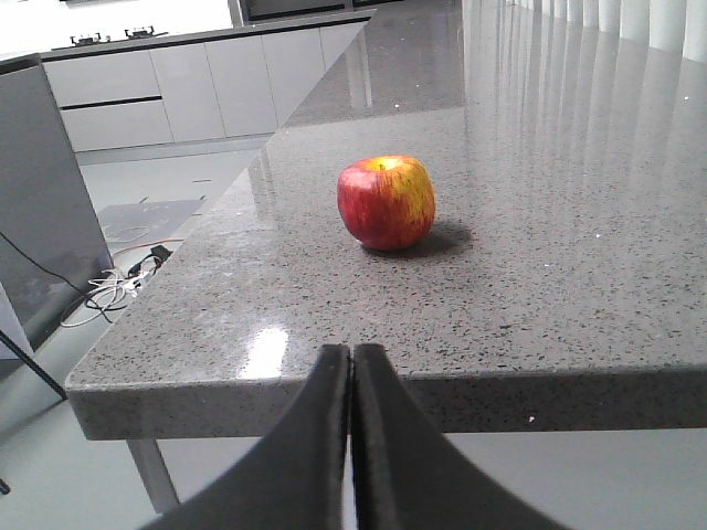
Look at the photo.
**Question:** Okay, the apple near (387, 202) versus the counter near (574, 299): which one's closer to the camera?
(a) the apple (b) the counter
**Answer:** (b)

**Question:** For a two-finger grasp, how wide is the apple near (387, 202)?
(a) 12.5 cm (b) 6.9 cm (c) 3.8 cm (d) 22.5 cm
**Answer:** (b)

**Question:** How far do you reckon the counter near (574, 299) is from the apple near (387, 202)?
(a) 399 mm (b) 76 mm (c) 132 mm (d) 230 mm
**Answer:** (c)

